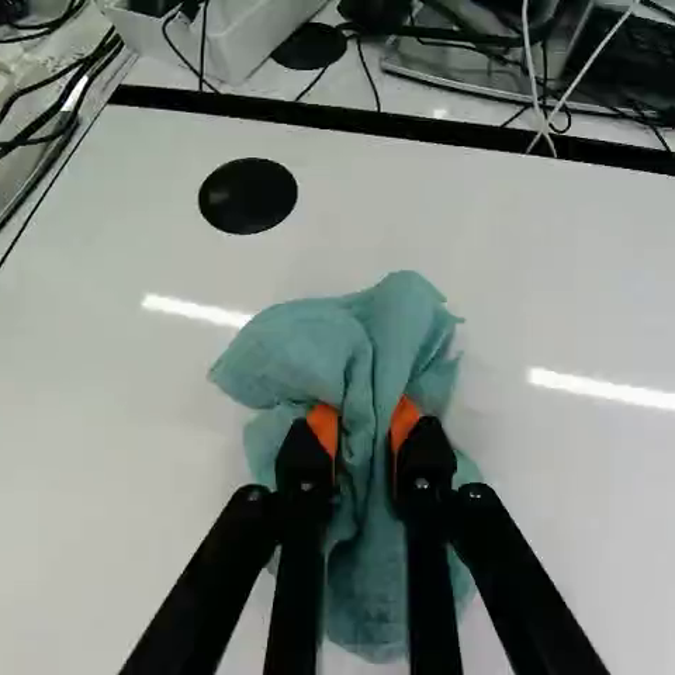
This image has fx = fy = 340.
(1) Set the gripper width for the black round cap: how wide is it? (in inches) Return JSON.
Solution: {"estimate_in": 3.4}
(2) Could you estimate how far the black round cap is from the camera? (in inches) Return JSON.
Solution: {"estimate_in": 11.7}
